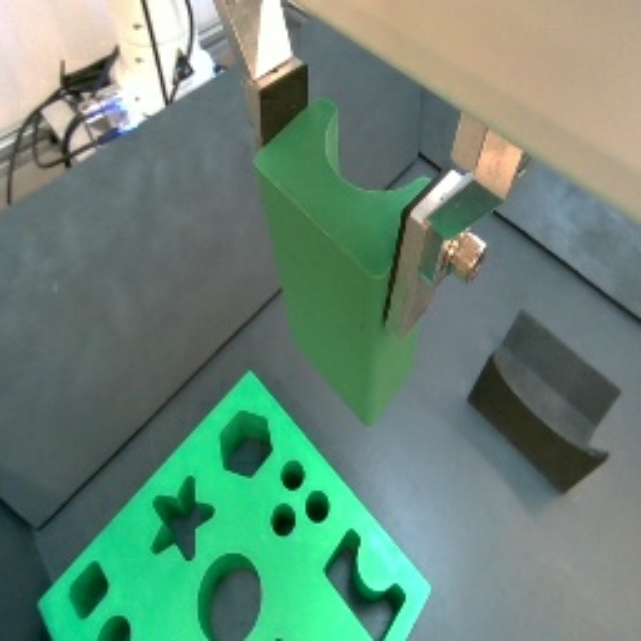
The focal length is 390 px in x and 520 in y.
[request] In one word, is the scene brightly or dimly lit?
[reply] Brightly.
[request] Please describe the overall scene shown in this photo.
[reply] A gripper holds a tall block with a curved notch above a grey-walled enclosure. Below it lies a board with cut-outs of various shapes, including a star, a hexagon and several round holes, and another notched block rests nearby. Some cables and white equipment are visible beyond the wall in the background.
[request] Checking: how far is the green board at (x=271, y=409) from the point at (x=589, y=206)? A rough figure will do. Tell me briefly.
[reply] roughly 44 cm
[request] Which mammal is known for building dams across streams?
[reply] The beaver.
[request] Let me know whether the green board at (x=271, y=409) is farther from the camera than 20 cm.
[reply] Yes
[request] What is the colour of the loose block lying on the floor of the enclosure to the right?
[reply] The loose block on the right is dark grey.
